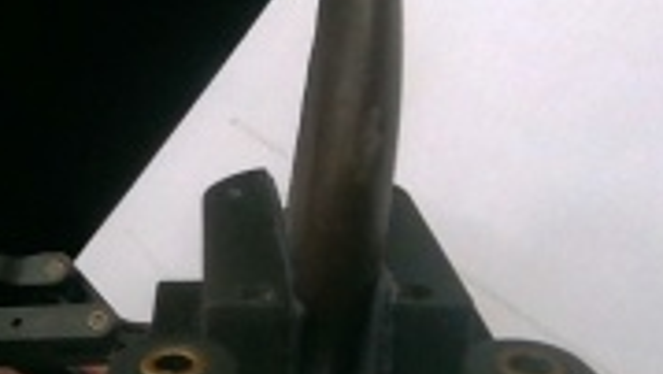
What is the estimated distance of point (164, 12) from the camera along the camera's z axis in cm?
112.6

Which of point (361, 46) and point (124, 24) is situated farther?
point (124, 24)

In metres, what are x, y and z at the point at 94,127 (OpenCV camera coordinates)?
(-0.340, -0.085, 1.122)

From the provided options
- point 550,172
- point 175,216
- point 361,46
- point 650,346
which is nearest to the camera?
point 361,46

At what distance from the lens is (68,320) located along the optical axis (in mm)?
208

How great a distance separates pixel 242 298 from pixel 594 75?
28.1 centimetres

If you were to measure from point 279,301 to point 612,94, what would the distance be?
27.1cm

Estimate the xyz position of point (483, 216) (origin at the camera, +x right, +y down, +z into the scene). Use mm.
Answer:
(59, 12, 329)

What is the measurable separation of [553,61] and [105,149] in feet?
2.949

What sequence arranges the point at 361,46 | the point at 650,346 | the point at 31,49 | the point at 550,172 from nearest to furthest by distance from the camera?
the point at 361,46 < the point at 650,346 < the point at 550,172 < the point at 31,49

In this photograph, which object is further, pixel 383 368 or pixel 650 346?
pixel 650 346

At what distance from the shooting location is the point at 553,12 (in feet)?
1.180

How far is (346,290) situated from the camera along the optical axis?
8.3cm

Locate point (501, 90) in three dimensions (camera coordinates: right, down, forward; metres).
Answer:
(0.071, -0.041, 0.357)

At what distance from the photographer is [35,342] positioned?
20.6 centimetres

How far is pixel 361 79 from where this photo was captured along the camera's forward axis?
7.6 cm

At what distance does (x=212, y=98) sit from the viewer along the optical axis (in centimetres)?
51.2

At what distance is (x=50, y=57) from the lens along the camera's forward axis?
1052mm

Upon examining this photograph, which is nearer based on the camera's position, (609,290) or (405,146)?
(609,290)

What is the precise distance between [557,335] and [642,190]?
0.189 ft

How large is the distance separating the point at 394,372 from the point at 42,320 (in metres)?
0.157

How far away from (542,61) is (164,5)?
2.829 feet

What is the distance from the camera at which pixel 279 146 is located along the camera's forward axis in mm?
439
